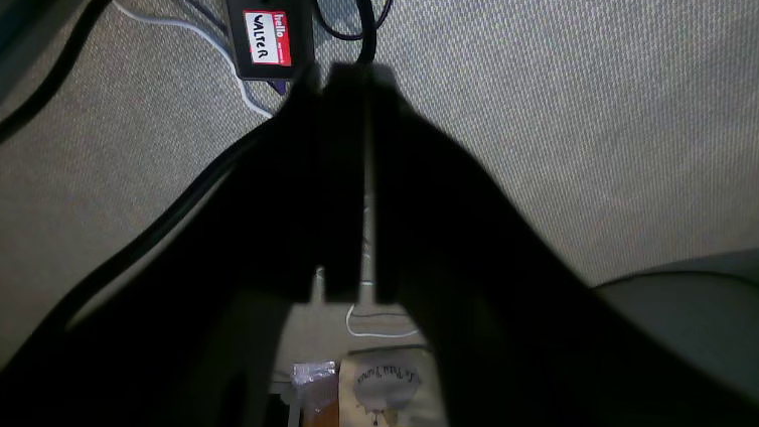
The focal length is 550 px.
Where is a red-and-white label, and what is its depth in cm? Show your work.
Pixel: (266, 39)
Edges: (265, 10), (270, 65)
Size in pixels = √((270 − 265)² + (65 − 10)²) = 55 px
Physical size ≈ 6.1 cm
Depth = focal length × physical size / size in pixels = 550 × 6.1 / 55 = 61.0 cm
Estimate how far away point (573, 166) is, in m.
0.81
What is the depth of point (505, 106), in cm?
73.6
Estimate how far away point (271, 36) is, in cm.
59.8
